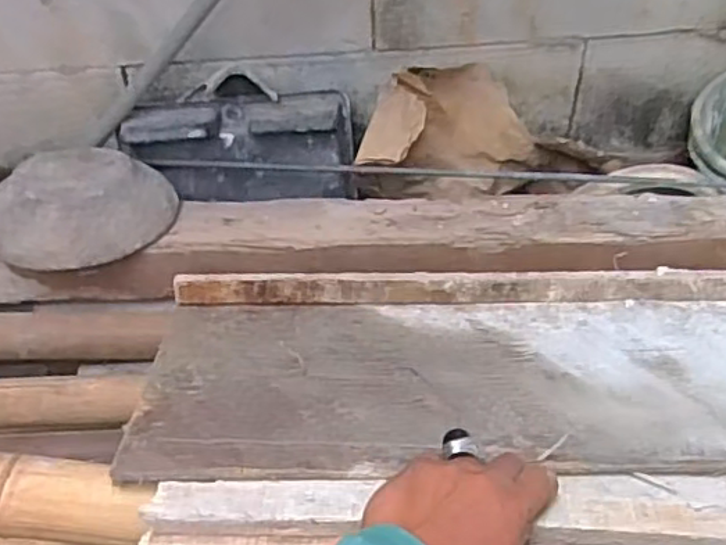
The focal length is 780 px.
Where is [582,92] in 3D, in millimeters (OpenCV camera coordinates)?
(322, -260, 1136)

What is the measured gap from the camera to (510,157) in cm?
107.6

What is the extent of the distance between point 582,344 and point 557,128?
0.486 metres

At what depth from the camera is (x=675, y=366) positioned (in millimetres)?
740

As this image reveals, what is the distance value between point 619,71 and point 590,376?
1.881ft

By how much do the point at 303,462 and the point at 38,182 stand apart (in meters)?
0.493

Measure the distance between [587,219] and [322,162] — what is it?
34.7 centimetres

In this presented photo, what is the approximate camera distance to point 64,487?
1.979ft

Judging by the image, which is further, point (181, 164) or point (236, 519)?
point (181, 164)

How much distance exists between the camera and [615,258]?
86.1 centimetres

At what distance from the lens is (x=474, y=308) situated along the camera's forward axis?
2.775ft

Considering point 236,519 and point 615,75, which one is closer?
point 236,519

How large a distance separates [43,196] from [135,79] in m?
0.243

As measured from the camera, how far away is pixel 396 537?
0.443m

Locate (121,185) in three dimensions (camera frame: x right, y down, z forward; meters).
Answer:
(-0.263, -0.094, 0.902)

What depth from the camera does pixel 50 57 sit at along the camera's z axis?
1031 mm

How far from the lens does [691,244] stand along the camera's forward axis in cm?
89.1

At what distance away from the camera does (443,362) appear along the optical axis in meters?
0.737

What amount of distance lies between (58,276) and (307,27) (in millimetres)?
434

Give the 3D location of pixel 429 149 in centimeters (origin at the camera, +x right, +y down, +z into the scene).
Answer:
(9.6, -16.9, 109.4)
